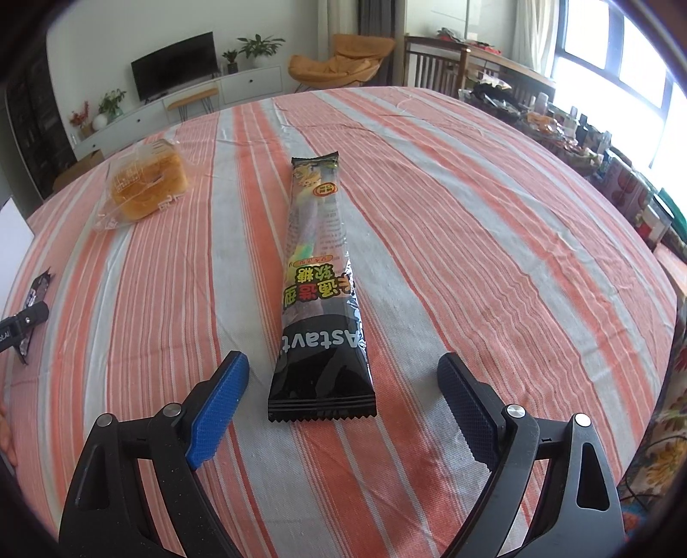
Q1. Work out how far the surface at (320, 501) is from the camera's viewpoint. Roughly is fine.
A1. Roughly 8 cm.

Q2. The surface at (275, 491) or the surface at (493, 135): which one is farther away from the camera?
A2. The surface at (493, 135) is further.

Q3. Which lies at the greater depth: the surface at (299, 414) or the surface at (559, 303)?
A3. The surface at (559, 303) is farther.

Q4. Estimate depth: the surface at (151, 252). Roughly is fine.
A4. I'd say 17 cm.

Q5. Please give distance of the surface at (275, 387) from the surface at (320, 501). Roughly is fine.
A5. It comes to 5 cm.

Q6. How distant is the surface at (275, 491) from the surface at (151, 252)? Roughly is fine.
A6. The distance is about 18 cm.

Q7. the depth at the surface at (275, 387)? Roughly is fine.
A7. Around 10 cm.

